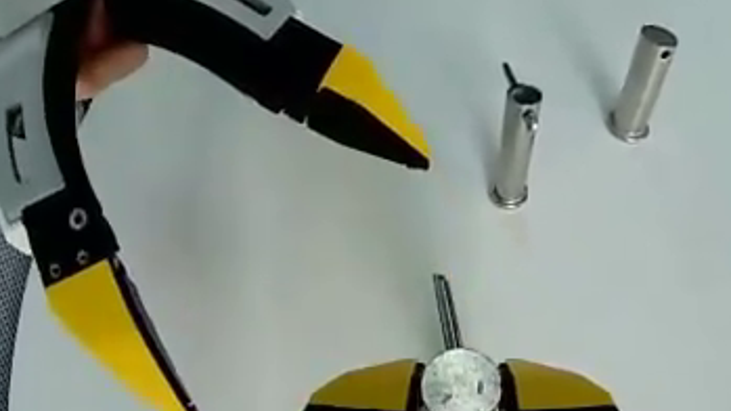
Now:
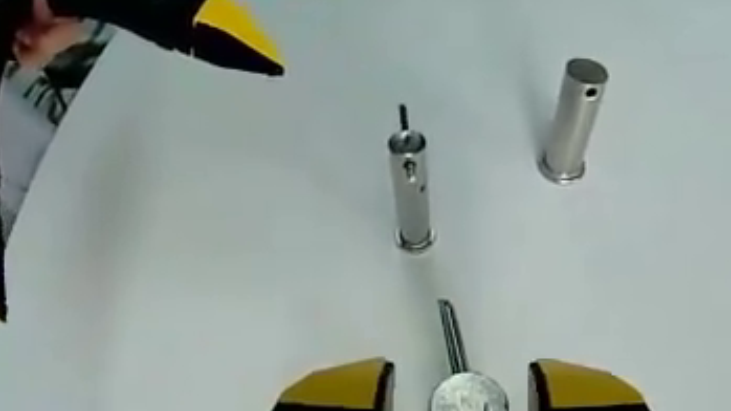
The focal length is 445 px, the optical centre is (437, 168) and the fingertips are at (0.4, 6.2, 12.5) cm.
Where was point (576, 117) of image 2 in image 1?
[647, 79]
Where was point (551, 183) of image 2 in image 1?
[621, 141]
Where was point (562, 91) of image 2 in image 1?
[635, 54]
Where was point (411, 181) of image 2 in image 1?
[531, 130]
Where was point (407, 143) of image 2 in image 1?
[526, 95]
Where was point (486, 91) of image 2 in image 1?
[542, 61]
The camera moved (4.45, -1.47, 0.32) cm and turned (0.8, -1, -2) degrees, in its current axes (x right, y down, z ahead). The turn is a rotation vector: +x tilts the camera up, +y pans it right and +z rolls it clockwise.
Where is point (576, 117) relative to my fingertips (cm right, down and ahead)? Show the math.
In image 1: (647, 79)
Lens distortion: too large to triangulate
Estimated depth ≈ 19.6 cm
Right of the camera ≈ 6.4 cm
Down from the camera ≈ -2.3 cm
From the fingertips = (right, down, depth) - fingertips = (6.4, -2.3, 19.6) - (0.4, 6.2, 12.5) = (6.0, -8.5, 7.1) cm
If I closed now, would that point be between the fingertips? no
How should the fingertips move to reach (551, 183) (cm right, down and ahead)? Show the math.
In image 1: (621, 141)
Lens distortion: too large to triangulate
Estimated depth ≈ 22.6 cm
Right of the camera ≈ 6.0 cm
Down from the camera ≈ 0.8 cm
From the fingertips = (right, down, depth) - fingertips = (6.0, 0.8, 22.6) - (0.4, 6.2, 12.5) = (5.6, -5.4, 10.1) cm
If I closed now, would that point be between the fingertips? no
